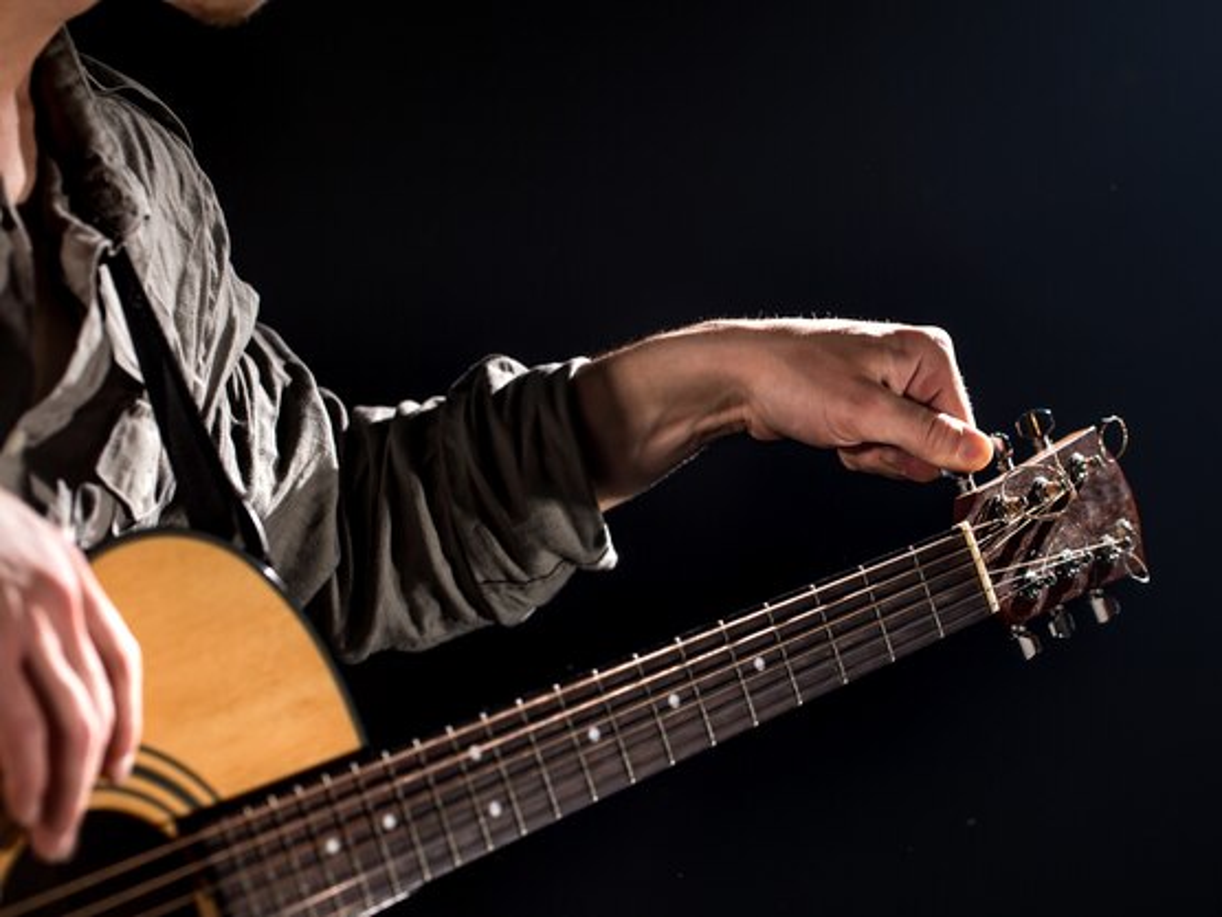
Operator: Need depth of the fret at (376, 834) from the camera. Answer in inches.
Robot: 37.7 in
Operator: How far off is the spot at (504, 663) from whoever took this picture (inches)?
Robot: 53.0 in
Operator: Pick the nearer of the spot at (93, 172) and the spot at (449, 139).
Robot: the spot at (93, 172)
